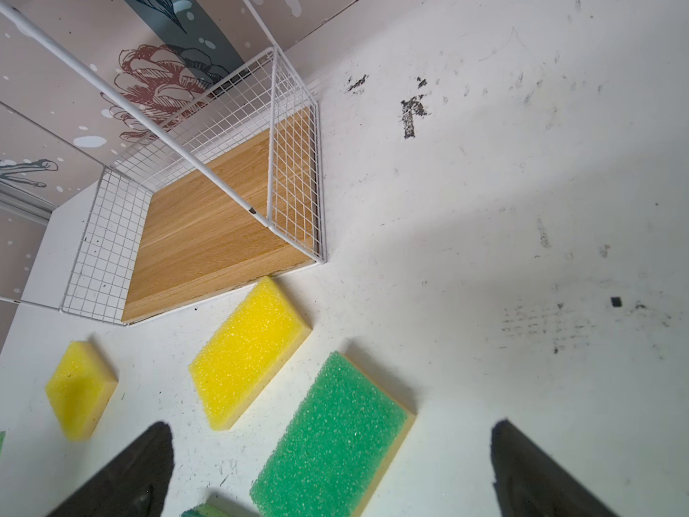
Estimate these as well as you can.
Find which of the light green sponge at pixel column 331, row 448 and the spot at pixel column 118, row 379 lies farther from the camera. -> It would be the spot at pixel column 118, row 379.
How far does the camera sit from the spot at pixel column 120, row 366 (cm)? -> About 39.2cm from the camera.
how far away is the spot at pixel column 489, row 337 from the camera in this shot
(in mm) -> Close to 215mm.
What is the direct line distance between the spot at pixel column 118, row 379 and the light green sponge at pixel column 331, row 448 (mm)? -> Roughly 319mm.
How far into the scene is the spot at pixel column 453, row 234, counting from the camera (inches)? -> I'd estimate 9.9in.
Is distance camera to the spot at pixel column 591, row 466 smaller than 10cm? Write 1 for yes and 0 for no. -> 0
